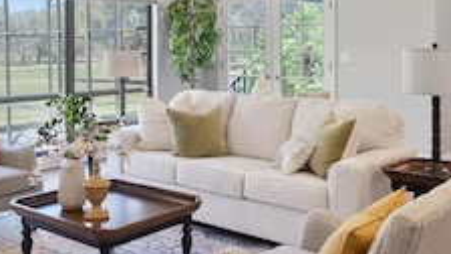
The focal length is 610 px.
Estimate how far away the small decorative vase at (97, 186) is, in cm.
341.2
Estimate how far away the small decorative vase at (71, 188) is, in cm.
348.8
